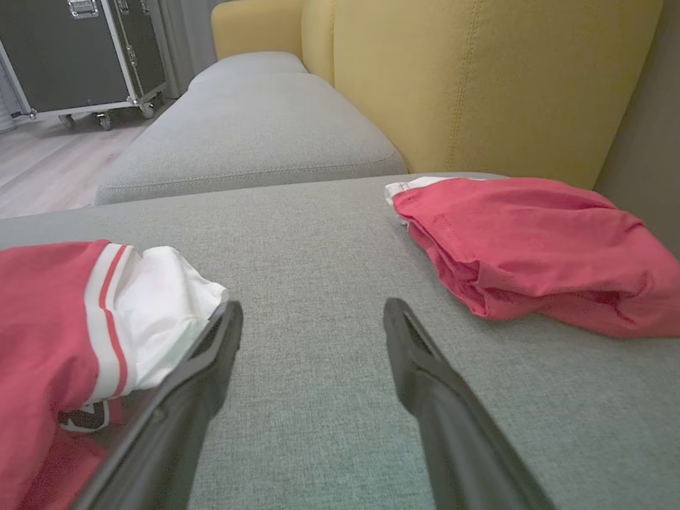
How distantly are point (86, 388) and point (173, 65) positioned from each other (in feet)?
12.27

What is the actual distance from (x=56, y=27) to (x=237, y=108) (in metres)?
2.08

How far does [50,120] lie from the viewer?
2713mm

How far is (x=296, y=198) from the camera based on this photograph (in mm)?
378

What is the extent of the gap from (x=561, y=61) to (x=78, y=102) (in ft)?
8.87

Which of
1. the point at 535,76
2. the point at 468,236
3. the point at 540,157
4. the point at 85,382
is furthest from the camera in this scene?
the point at 540,157

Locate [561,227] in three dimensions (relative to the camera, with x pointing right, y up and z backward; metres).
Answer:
(0.153, 0.018, -0.256)

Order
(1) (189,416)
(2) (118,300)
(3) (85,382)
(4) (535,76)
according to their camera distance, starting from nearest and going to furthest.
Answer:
(1) (189,416) < (3) (85,382) < (2) (118,300) < (4) (535,76)

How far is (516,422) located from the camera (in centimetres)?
16.9

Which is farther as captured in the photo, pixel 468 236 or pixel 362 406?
pixel 468 236

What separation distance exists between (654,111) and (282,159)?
1.890ft

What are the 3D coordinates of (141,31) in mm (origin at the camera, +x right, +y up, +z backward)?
(-1442, 1629, -2497)

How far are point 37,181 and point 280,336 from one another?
6.471 feet

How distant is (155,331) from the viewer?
0.18 meters

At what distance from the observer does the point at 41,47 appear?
1983mm

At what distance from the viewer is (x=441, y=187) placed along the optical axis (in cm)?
29.6

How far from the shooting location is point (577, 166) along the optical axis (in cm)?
62.1

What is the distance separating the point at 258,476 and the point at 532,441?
0.417 feet

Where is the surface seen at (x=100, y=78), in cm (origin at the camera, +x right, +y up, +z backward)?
(-151.7, 112.6, -213.6)

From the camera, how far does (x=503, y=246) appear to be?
0.749 ft

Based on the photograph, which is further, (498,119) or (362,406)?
(498,119)

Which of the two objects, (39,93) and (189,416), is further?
(39,93)

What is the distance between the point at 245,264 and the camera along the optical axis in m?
0.26
